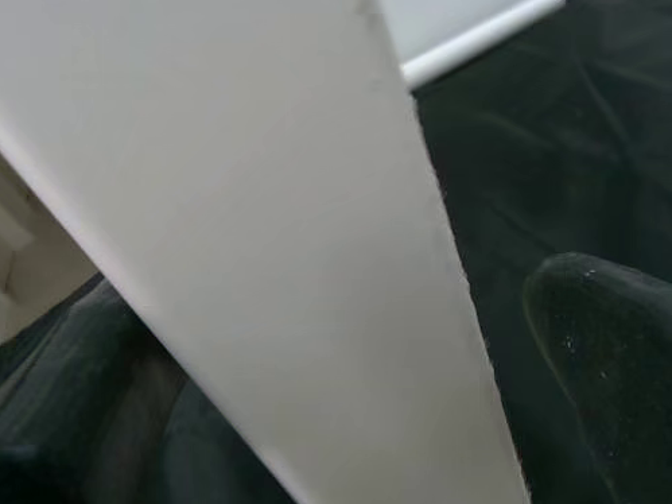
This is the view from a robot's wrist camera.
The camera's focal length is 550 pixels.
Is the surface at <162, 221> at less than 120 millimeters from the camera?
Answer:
yes
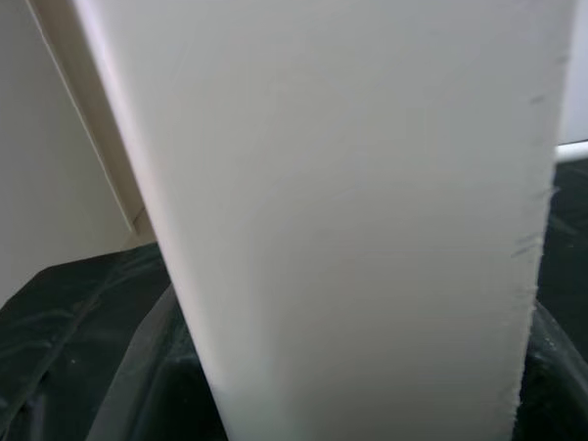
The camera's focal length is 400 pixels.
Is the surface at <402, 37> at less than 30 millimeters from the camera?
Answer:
no
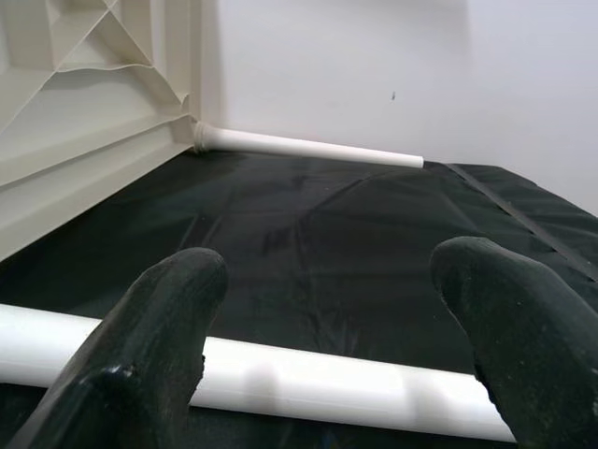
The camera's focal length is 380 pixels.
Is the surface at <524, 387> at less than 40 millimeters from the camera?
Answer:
no
